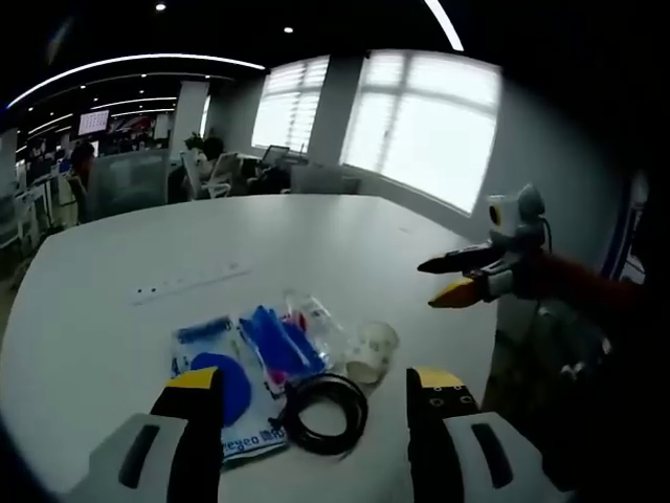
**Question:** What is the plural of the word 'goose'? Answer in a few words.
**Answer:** The plural is 'geese'.

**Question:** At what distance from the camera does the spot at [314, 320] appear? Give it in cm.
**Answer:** 39.6

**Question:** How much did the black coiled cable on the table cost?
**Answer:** I can't tell from the photo how much the black coil cost.

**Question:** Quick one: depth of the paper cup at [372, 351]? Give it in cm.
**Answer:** 30.5

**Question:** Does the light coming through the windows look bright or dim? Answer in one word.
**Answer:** Bright

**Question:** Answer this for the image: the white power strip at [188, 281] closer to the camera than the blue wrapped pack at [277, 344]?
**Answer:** No.

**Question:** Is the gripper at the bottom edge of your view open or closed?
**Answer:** The gripper is open, with a gap between its two fingers.

